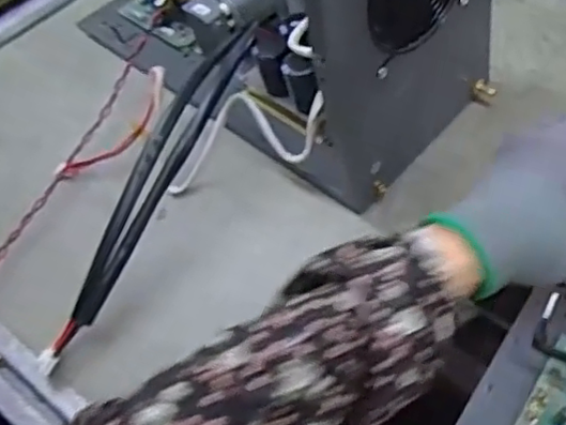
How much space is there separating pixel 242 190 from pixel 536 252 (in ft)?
1.172

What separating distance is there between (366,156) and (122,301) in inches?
9.02

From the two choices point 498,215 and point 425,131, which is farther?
point 425,131

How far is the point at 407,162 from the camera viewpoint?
1.949 feet

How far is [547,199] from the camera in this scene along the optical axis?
0.332m

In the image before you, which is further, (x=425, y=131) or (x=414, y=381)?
(x=425, y=131)

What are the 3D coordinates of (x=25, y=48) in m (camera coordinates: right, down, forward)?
(-0.277, -0.186, 0.803)

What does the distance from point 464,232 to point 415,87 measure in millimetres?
238

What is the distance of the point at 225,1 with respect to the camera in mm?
683

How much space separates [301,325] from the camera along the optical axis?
0.329 metres

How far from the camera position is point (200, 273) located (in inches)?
24.59

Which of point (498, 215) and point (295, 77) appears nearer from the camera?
point (498, 215)

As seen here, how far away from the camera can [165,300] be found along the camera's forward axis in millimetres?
611

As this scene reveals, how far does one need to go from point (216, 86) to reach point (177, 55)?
16.8cm

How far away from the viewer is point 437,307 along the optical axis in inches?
12.38

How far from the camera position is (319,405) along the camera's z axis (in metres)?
0.333

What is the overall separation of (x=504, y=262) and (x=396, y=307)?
5.8cm

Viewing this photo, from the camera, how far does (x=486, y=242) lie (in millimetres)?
321

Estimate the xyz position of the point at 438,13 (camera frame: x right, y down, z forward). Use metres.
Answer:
(0.121, -0.156, 0.499)

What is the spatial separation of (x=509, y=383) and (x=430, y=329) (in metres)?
0.186

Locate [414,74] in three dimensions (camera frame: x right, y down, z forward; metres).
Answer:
(0.106, -0.111, 0.520)
